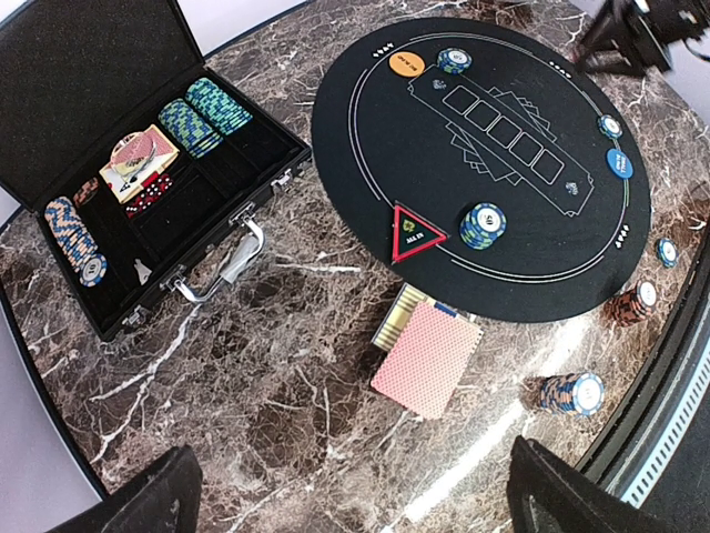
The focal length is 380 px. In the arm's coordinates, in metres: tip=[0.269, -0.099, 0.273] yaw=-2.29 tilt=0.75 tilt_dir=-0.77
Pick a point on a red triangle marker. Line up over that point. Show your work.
Red triangle marker: pixel (415, 233)
Going straight down, the gripper lands at: (342, 415)
Offset right in the image ~ 0.078 m
Offset up in the image ~ 0.178 m
Image right, in the arm's axes = (cos(yaw), sin(yaw)) = (cos(-2.29), sin(-2.29)) = (-0.659, -0.752)
Image up, in the arm's axes = (-sin(yaw), cos(yaw)) = (0.752, -0.659)
Move = offset right * image right + offset up * image up = 0.078 * (-0.659, -0.752) + 0.178 * (0.752, -0.659) = (0.082, -0.176) m
Goal = tip + move = (0.269, -0.099) + (0.082, -0.176) = (0.351, -0.275) m
Length of the move = sqrt(0.082**2 + (-0.176)**2) = 0.194 m
Already lined up (within 0.02 m)? 0.194 >= 0.02, so no
